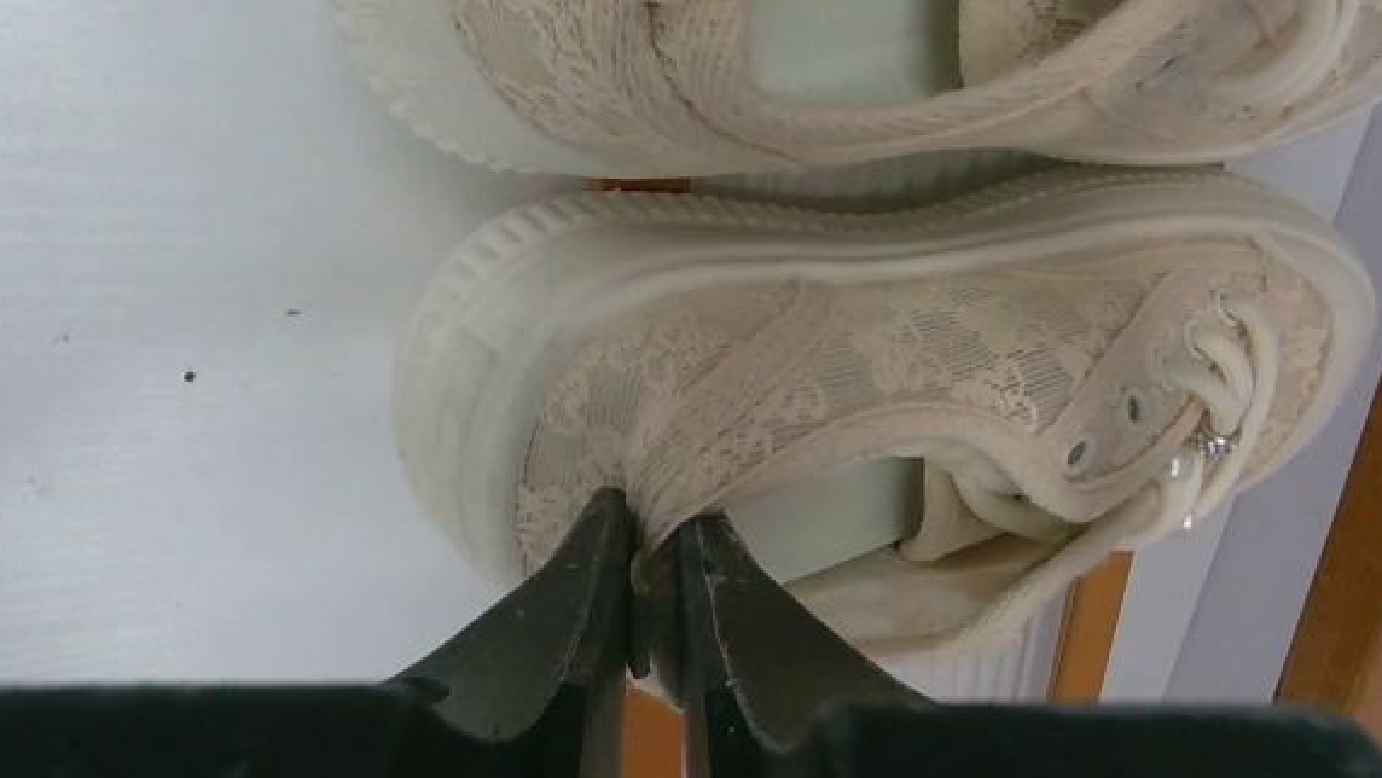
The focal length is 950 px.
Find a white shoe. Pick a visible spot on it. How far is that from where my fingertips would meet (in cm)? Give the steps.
Where the fingertips would meet: at (654, 504), depth ≈ 14.9 cm
White shoe: at (945, 404), depth ≈ 14.8 cm
Ahead = object depth - fingertip depth = 14.8 - 14.9 = -0.1 cm
Right of the fingertips ≈ 4.5 cm
Down from the fingertips ≈ -1.6 cm
Straight-line distance = sqrt(ahead^2 + right^2 + down^2) = sqrt((-0.1)^2 + 4.5^2 + (-1.6)^2) = 4.8 cm
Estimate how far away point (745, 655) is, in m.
0.081
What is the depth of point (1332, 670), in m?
0.111
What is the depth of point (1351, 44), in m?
0.184
